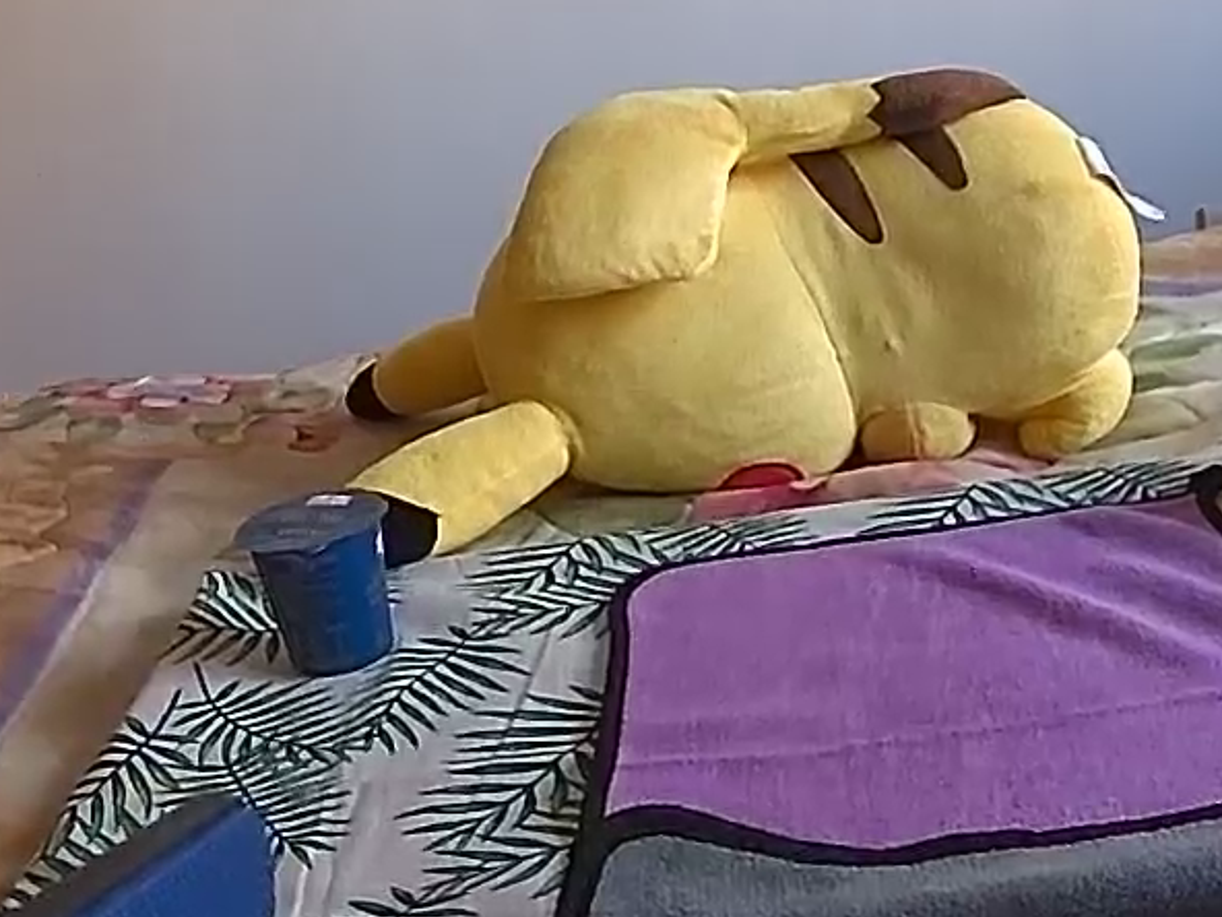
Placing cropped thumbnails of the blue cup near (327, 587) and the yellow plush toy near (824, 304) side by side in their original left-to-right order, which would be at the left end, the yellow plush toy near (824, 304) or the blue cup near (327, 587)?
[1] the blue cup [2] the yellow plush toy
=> 1
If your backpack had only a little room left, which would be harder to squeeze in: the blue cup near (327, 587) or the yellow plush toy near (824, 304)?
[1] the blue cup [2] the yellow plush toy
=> 2
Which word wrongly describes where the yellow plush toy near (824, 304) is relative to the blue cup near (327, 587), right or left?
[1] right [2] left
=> 2
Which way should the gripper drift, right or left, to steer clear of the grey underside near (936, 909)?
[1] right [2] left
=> 2
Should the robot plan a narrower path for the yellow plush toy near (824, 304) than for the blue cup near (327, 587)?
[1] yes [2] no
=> 2
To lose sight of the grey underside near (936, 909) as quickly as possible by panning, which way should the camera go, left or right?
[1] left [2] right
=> 1
